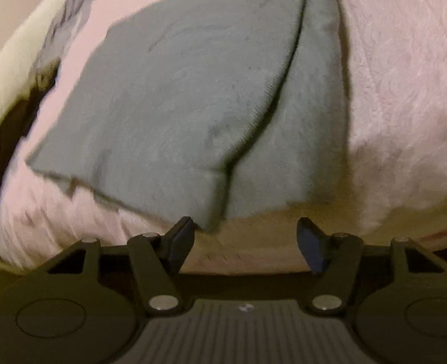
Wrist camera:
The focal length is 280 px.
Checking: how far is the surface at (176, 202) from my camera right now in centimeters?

19.9 cm

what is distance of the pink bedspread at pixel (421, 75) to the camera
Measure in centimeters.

13.4 cm

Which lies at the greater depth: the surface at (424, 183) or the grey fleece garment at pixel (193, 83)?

the grey fleece garment at pixel (193, 83)

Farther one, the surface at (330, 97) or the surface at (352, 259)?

the surface at (330, 97)

